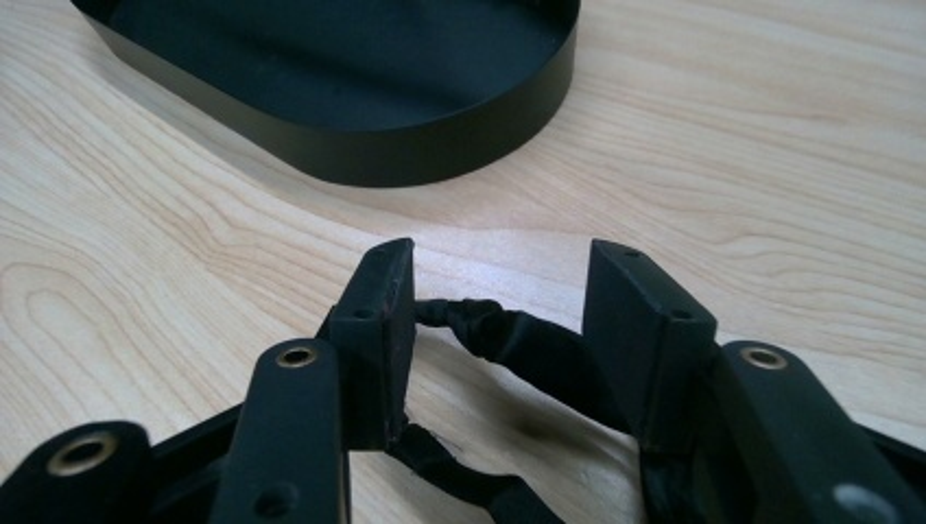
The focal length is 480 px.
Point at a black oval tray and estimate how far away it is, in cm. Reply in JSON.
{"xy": [389, 92], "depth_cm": 21.6}
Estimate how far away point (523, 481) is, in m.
0.12
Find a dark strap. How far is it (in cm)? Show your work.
Pixel: (512, 339)
Endpoints: (517, 376), (547, 322)
Span in pixels = sqrt((547 - 517)^2 + (376 - 322)^2) = 62 px
Actual span: about 1.4 cm
Distance from the camera = focal length * actual span / span in pixels = 480 * 1.4 / 62 = 10.8 cm
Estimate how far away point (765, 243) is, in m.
0.15
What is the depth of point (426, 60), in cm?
22.6
